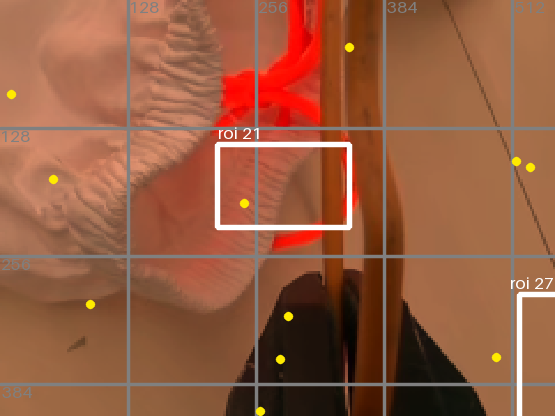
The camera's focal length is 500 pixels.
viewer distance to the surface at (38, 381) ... 14.8 centimeters
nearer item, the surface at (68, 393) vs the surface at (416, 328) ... The surface at (416, 328)
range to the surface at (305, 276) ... 8.3 centimeters
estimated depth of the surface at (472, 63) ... 27.6 centimeters
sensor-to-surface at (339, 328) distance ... 7.3 centimeters
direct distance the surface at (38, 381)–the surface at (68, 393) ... 1.0 centimeters
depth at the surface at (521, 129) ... 27.3 centimeters
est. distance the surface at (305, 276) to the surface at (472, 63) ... 23.6 centimeters
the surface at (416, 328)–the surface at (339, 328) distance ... 1.1 centimeters
